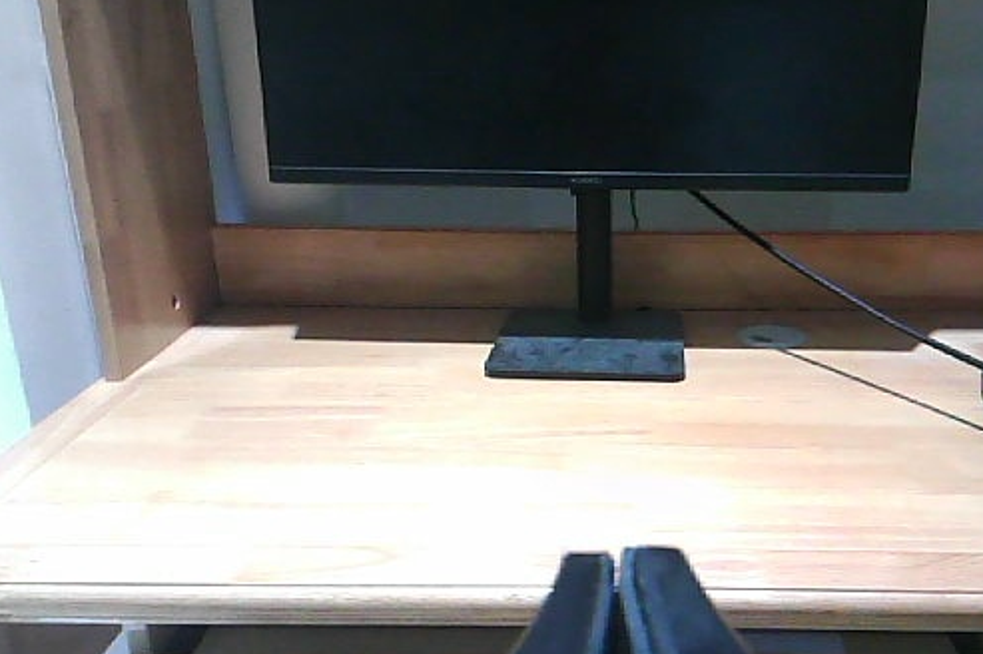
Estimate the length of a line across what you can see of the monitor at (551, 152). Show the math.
Physical size ≈ 55.1 cm
Opposite edges: (266, 152), (912, 152)
Size in the image = 912 − 266 = 646 px
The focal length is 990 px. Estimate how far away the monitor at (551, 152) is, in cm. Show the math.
Distance from the camera = focal length × physical size ÷ size in the image = 990 × 55.1 ÷ 646 = 84.4 cm
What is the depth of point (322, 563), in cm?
57.6
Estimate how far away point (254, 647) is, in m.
0.592
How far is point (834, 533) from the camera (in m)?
0.622
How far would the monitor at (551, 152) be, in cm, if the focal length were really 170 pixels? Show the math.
Distance from the camera = focal length × physical size ÷ size in the image = 170 × 55.1 ÷ 646 = 14.5 cm
